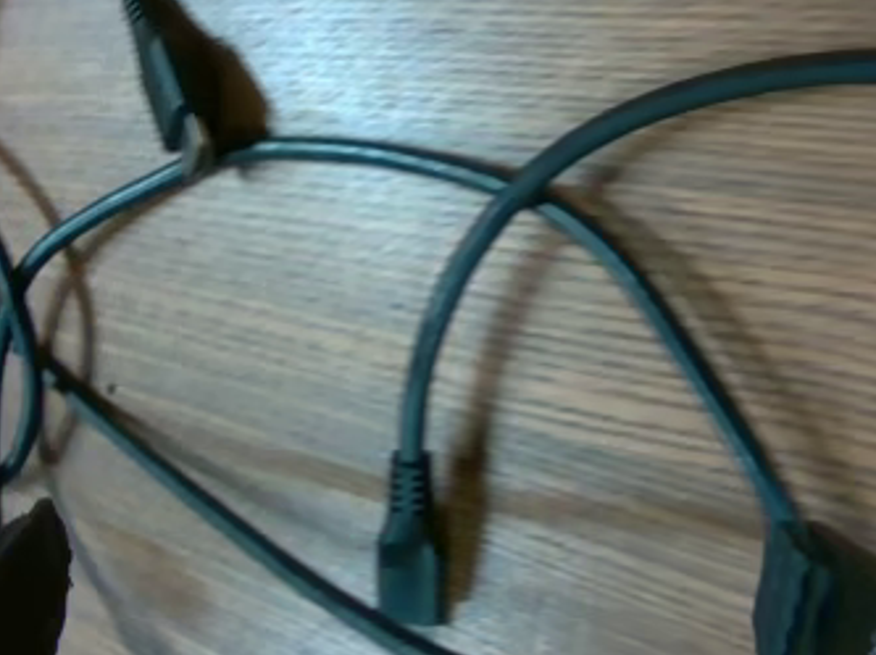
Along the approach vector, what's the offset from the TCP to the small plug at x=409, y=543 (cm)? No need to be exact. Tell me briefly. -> 7 cm ahead.
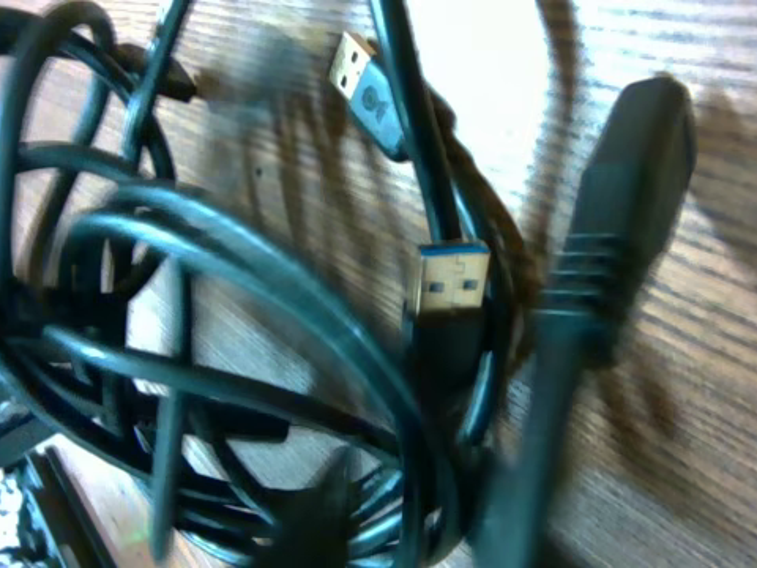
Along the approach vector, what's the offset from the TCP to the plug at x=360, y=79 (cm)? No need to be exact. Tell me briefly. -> 6 cm ahead.
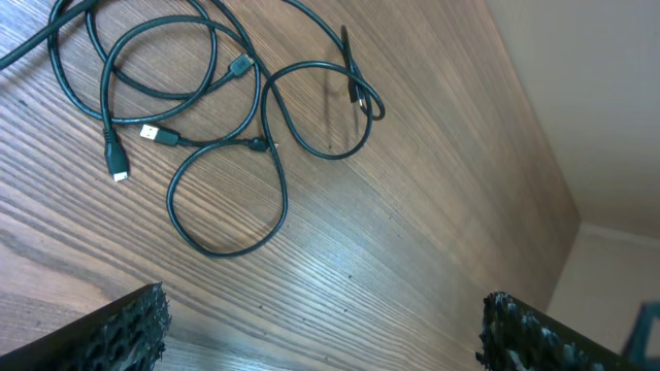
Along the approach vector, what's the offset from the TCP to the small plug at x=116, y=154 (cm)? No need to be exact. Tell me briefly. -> 19 cm ahead.
